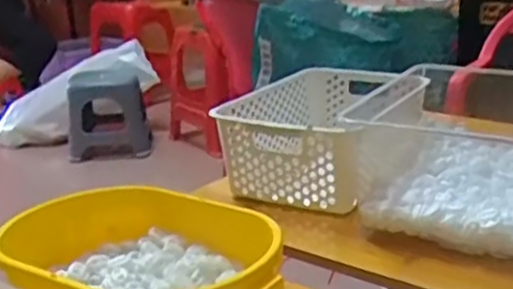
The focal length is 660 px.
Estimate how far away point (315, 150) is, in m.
0.88
